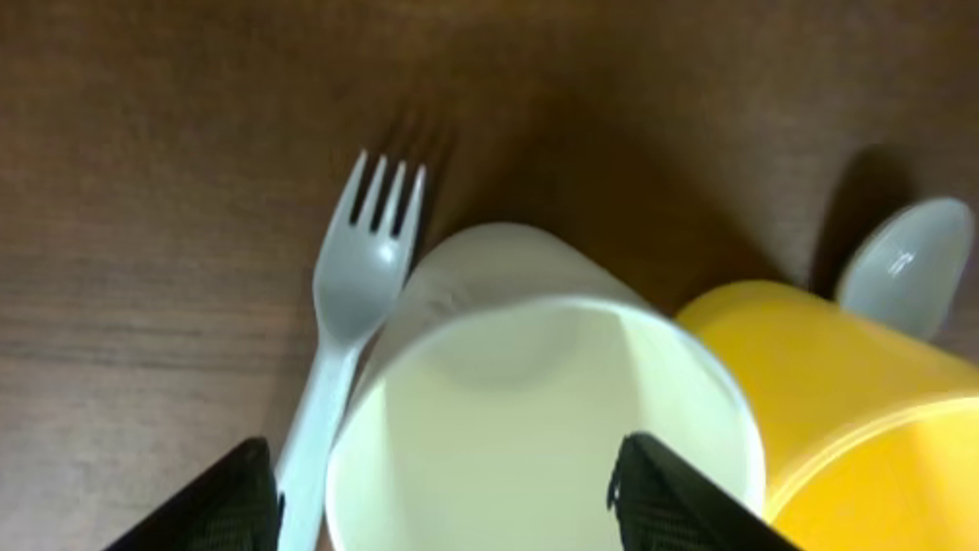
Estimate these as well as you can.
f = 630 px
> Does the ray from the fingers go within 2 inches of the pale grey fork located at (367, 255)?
yes
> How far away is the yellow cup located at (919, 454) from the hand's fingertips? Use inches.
4.9
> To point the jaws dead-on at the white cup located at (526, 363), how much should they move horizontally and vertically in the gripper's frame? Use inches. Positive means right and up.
[0.9, -1.7]
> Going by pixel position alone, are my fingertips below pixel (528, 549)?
no
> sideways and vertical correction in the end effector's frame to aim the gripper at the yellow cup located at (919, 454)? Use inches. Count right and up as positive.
[4.4, -1.5]
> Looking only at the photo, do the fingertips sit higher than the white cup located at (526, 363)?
no
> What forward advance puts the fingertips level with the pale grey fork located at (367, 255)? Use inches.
3.5
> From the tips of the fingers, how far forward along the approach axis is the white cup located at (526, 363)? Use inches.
3.3
